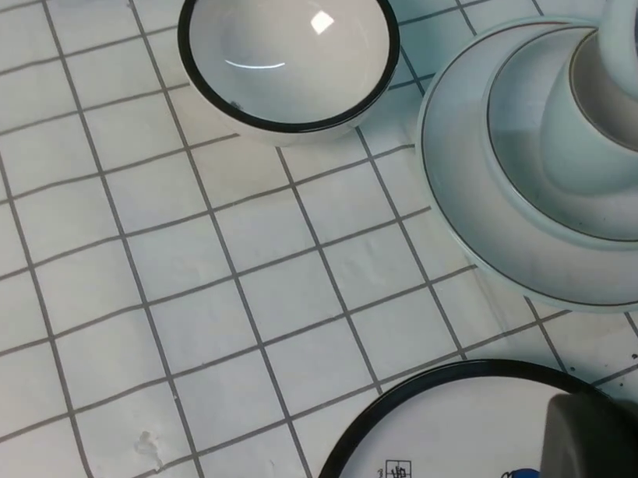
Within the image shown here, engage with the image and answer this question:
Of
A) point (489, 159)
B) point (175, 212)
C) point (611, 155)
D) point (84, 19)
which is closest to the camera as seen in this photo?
point (611, 155)

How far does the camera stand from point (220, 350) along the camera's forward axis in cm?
35.4

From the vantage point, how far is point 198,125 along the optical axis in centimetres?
40.1

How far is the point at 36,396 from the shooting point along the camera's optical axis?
0.34 meters

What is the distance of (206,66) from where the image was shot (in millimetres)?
362

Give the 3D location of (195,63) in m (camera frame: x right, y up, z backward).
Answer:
(-0.062, 0.088, -0.356)

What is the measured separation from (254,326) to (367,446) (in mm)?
83

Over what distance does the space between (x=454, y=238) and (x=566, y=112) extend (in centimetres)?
8.3

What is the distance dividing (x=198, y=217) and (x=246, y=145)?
51 millimetres

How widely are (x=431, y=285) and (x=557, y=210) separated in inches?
3.11

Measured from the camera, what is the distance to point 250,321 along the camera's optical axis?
1.185 ft

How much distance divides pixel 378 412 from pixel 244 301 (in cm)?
9.1

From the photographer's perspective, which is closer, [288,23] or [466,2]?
[288,23]

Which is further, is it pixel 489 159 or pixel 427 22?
pixel 427 22

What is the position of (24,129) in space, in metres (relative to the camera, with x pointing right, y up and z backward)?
(-0.161, 0.060, -0.392)

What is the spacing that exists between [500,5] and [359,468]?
0.30 metres

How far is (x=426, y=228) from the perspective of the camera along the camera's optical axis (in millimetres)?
388

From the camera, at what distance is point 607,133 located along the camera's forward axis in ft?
1.08

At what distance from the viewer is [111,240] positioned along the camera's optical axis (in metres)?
0.37

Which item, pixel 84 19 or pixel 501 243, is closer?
pixel 501 243

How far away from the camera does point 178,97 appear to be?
1.335ft

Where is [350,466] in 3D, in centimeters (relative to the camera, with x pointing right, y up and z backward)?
(1.5, -10.7, -32.6)

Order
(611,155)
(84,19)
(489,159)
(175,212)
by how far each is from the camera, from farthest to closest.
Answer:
(84,19) > (175,212) > (489,159) > (611,155)
